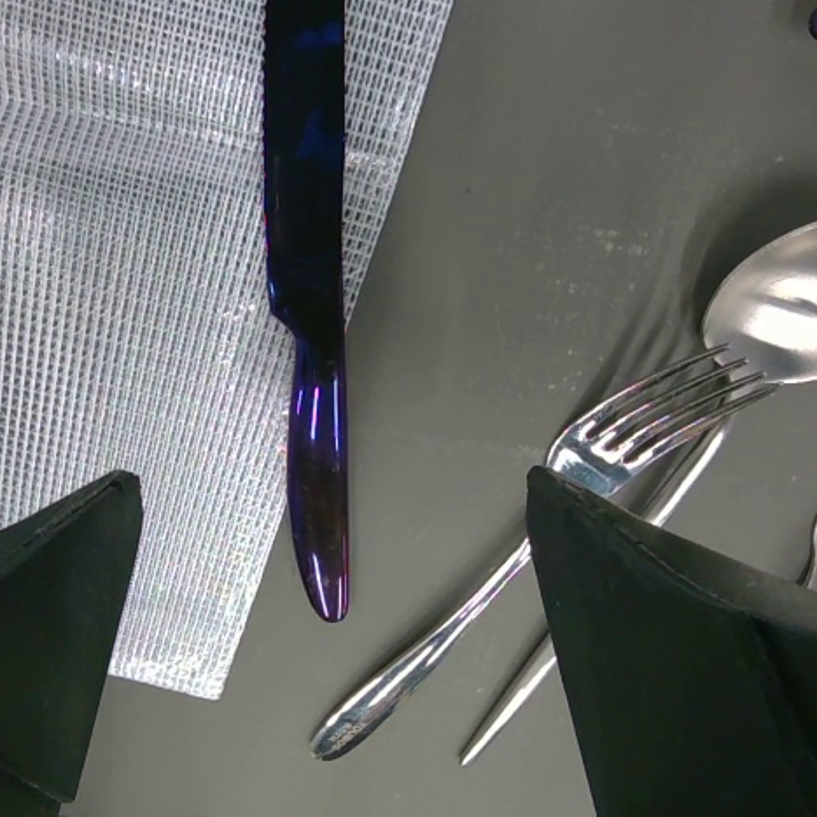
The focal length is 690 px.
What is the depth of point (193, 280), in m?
0.18
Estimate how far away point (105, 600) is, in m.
0.13
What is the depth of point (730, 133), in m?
0.16
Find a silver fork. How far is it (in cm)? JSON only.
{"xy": [618, 439], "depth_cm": 19.1}
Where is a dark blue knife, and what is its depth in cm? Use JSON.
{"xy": [303, 72], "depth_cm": 15.2}
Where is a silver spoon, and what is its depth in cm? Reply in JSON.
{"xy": [793, 310], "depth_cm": 15.9}
